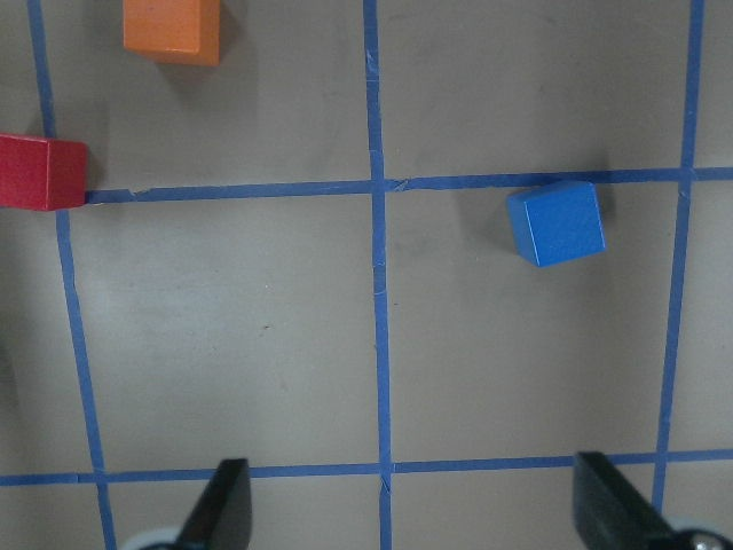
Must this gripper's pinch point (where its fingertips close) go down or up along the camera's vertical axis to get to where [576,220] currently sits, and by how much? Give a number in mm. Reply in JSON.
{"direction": "up", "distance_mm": 95}

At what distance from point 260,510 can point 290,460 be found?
5.6cm

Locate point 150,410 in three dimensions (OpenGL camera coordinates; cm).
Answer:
(-18.3, -11.4, -44.6)

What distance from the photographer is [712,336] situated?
1.428ft

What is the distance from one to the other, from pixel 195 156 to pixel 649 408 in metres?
0.42

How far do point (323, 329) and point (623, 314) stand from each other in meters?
0.24

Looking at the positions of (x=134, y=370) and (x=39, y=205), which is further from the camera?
(x=134, y=370)

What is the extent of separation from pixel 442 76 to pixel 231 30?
6.18 inches

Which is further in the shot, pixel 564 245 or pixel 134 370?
pixel 134 370

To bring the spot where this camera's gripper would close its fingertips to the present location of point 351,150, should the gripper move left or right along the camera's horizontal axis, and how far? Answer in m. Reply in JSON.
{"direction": "left", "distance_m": 0.025}

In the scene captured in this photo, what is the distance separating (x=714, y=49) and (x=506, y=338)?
264 mm

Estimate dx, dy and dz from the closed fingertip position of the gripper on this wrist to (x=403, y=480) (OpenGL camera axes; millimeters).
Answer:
(18, -120, -300)

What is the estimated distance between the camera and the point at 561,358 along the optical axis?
17.26 inches

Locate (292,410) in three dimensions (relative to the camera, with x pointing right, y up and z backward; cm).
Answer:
(-6.4, -11.4, -44.7)

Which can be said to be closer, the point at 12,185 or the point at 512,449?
the point at 12,185

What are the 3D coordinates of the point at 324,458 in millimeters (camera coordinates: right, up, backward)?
(-38, -157, -456)

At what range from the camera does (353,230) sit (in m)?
0.42

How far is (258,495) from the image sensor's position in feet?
1.52

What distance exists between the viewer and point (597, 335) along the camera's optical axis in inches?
17.11

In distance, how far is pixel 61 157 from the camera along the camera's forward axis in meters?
0.37

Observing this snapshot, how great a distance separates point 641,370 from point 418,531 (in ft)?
0.78

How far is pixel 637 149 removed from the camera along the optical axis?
15.93 inches

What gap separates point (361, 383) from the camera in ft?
1.45

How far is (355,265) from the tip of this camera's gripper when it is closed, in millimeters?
271

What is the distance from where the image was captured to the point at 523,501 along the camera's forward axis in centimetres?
46.5
